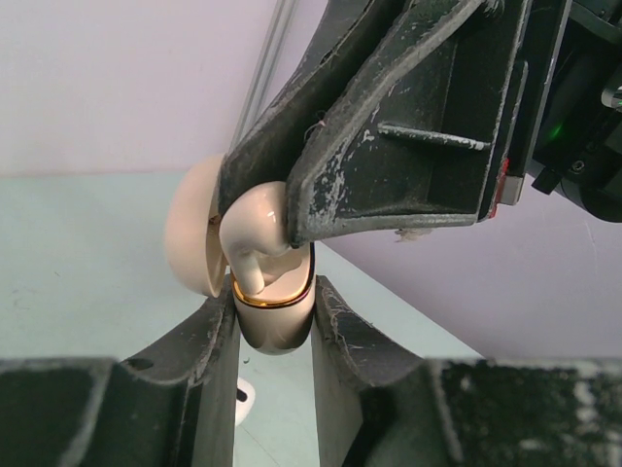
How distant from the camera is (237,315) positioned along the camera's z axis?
0.11 metres

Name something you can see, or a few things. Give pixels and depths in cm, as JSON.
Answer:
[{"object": "cream earbud", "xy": [254, 227], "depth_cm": 7.9}, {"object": "charging case", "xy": [275, 339], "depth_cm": 11.0}]

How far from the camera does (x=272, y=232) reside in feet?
0.26

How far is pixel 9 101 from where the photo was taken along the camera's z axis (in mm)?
541

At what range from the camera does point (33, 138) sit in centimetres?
59.3

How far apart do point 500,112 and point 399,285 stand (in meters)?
0.70

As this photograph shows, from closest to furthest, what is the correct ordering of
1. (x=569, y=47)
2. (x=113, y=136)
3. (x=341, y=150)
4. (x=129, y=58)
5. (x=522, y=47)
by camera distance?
(x=341, y=150) → (x=522, y=47) → (x=569, y=47) → (x=129, y=58) → (x=113, y=136)

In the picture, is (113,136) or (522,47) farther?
(113,136)

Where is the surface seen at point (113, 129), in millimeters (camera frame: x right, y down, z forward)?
(-335, -175, 686)

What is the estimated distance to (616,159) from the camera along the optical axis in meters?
0.20

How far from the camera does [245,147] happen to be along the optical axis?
8.6 centimetres

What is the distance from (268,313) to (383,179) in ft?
0.14

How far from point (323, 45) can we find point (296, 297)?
6.4cm

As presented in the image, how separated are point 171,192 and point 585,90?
67.7 cm

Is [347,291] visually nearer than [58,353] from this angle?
No

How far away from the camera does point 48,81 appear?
0.56m

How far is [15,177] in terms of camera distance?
0.59m

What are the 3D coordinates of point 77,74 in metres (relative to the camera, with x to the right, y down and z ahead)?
(-0.343, -0.233, 0.591)
